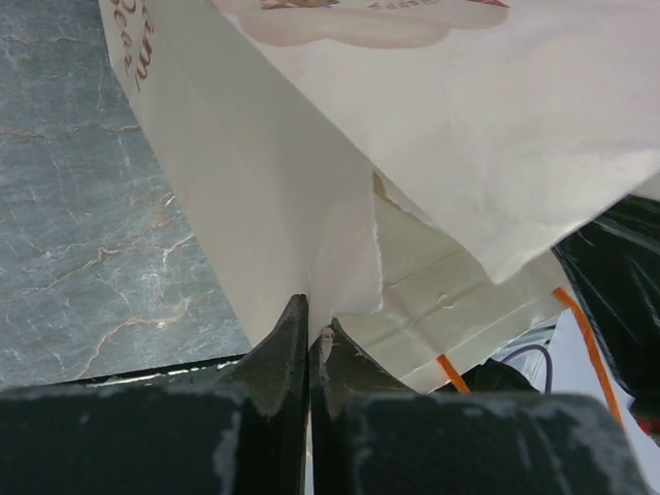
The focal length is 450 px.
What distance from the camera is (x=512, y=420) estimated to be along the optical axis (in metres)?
0.032

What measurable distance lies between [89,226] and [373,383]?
11.65 inches

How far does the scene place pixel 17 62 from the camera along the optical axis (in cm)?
25.6

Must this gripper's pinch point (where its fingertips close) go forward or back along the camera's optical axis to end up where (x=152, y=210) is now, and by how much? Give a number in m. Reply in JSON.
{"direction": "forward", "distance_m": 0.183}

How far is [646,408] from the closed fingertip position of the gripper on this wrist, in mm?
124

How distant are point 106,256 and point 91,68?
130 millimetres

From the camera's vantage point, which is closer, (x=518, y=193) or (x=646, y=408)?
(x=518, y=193)

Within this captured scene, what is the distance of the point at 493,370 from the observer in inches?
20.02

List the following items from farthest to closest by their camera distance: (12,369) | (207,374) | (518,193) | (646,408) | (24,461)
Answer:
(207,374)
(12,369)
(646,408)
(518,193)
(24,461)

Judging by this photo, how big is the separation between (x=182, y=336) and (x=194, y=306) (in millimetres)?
30

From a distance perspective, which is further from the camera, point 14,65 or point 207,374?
point 207,374

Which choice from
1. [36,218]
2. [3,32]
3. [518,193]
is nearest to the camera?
[518,193]

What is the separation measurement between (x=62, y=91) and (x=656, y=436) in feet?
1.135

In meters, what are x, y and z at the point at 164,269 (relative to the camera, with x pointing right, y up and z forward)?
(-0.133, -0.018, 0.354)

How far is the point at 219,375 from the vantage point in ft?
1.385

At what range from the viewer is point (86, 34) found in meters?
0.270

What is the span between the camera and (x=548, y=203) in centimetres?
9.9

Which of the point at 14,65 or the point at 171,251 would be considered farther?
the point at 171,251

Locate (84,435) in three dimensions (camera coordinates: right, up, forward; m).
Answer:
(-0.017, -0.013, 0.031)

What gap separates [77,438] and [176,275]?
1.142 ft

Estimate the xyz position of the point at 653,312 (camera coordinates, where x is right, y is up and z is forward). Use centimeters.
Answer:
(10.8, -2.2, 15.2)

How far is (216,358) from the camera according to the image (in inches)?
16.30

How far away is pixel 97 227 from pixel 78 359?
110 millimetres

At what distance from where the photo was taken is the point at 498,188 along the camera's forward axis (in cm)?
10.0

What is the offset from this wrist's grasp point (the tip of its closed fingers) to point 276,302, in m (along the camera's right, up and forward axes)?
(-0.012, -0.001, 0.010)

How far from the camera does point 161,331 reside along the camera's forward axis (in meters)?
0.373

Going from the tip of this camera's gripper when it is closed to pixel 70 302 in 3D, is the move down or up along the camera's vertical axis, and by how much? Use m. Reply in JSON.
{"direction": "down", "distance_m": 0.022}
